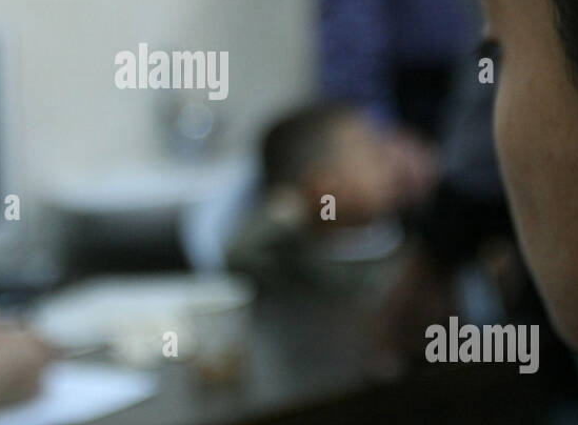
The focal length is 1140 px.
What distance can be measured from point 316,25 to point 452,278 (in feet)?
5.14

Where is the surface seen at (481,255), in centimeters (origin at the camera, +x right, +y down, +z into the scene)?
(27, 6, 163)

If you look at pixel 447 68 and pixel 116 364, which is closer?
pixel 116 364

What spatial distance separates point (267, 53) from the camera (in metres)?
3.06

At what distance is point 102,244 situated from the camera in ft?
7.60

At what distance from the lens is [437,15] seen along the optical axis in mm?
2492

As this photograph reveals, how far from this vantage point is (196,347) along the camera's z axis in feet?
5.05

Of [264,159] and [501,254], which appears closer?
[501,254]

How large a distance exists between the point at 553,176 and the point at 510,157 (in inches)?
1.2

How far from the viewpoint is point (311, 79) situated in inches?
122

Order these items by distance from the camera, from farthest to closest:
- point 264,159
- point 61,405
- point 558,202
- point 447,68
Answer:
point 447,68
point 264,159
point 61,405
point 558,202

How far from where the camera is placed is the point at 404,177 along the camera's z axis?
1931mm

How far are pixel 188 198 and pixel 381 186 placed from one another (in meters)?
0.59

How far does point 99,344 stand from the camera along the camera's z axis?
1.62 meters

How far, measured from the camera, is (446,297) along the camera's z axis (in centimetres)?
156

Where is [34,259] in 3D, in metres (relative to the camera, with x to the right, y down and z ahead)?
(-0.53, 0.10, 2.35)

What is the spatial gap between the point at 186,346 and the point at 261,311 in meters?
0.25

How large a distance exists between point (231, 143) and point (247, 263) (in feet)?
3.58

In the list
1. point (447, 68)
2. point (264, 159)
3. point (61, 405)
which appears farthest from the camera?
point (447, 68)

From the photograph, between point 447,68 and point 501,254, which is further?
point 447,68

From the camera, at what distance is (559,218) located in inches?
23.2

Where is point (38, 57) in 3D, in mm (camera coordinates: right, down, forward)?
(-616, -381, 2754)

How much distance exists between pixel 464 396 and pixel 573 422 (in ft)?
1.26
